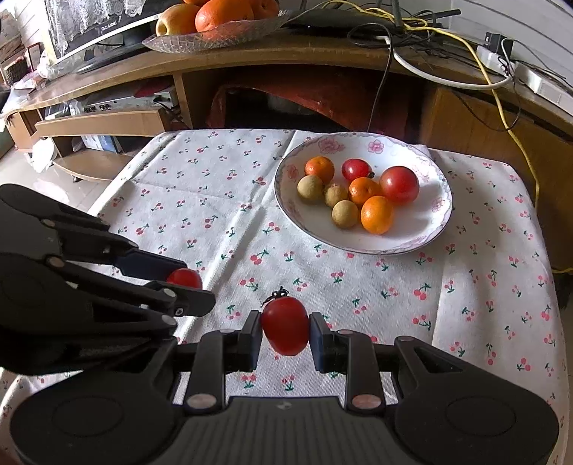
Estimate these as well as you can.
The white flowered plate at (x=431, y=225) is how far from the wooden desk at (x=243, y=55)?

~31.7 centimeters

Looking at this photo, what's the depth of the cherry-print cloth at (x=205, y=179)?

~34.2 centimeters

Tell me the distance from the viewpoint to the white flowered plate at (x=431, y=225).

~23.4 centimeters

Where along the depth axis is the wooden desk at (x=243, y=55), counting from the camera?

~32.7 centimeters

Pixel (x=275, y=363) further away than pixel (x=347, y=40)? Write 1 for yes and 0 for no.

0

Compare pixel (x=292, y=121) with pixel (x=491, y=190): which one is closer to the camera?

Pixel (x=491, y=190)

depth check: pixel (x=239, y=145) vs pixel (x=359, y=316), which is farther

Pixel (x=239, y=145)

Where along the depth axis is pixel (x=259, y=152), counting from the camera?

~36.5 centimeters

